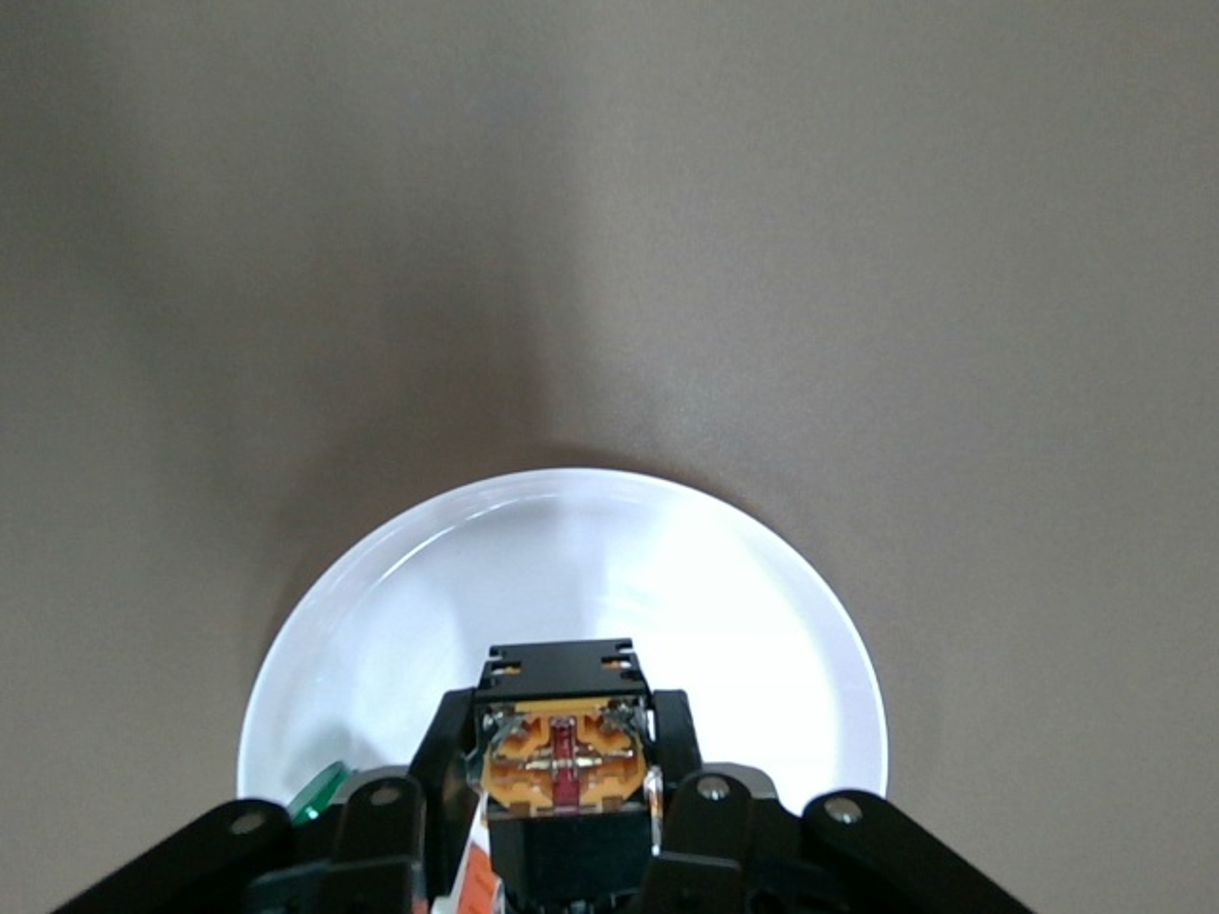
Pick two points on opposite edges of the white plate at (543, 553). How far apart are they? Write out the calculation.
Physical size ~ 16.3 cm
Edge pixels: (281, 632), (862, 642)
Size in pixels = sqrt((862 - 281)**2 + (642 - 632)**2) = 581 px
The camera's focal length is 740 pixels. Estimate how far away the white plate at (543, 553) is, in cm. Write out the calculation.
Depth = focal length * physical size / size in pixels = 740 * 16.3 / 581 = 20.8 cm
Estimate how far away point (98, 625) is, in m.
0.211
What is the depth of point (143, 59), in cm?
19.2
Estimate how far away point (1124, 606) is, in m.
0.235
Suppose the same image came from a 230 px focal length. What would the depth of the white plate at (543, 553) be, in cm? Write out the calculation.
Depth = focal length * physical size / size in pixels = 230 * 16.3 / 581 = 6.5 cm
